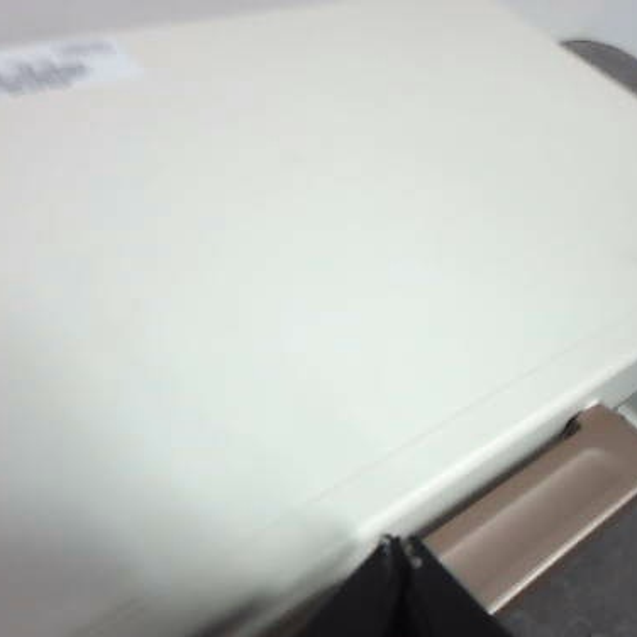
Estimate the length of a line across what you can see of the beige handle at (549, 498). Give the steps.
Physical span ~ 2.3 cm
Opposite edges: (524, 467), (582, 540)
Span in the image = sqrt((582 - 524)**2 + (540 - 467)**2) = 93 px
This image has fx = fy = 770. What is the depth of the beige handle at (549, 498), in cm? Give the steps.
Depth = focal length * physical span / span in the image = 770 * 2.3 / 93 = 19.0 cm
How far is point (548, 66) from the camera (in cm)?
32.8
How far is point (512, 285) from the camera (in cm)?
22.5
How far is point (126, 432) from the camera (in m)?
0.165
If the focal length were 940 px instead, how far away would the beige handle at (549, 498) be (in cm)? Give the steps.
Depth = focal length * physical span / span in the image = 940 * 2.3 / 93 = 23.2 cm
